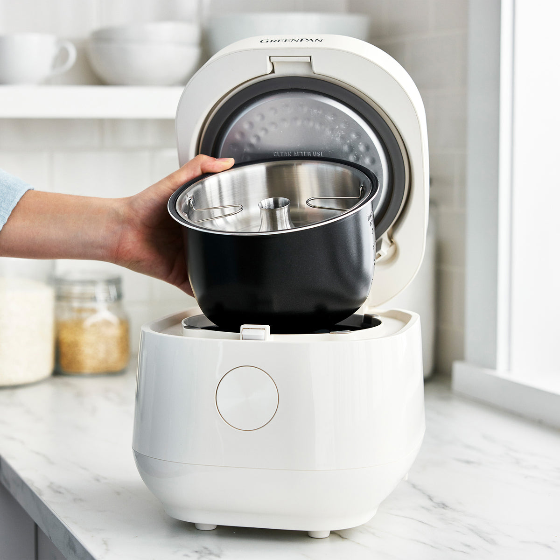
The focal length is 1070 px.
**Question:** Camera-to-open cooker lid near (321, 127) range? Answer in a sentence.
**Answer:** The open cooker lid near (321, 127) sits about 3.4 ft away.

**Question:** Please estimate how far the open cooker lid near (321, 127) lies from the white bowl near (282, 26). Tell me briefly.
**Answer:** roughly 1.6 ft

**Question:** How far into the scene is the stacked white bowl near (146, 52), counting from the camera? Tell me briefly.
**Answer:** Close to 4.7 ft.

**Question:** Let me check the distance from the stacked white bowl near (146, 52) to the glass jar near (91, 324). Answer in a sentence.
**Answer:** That's roughly 1.3 ft.

**Question:** Point (518, 386) from point (463, 405), distance? Tell me briefly.
**Answer:** approx 0.3 ft

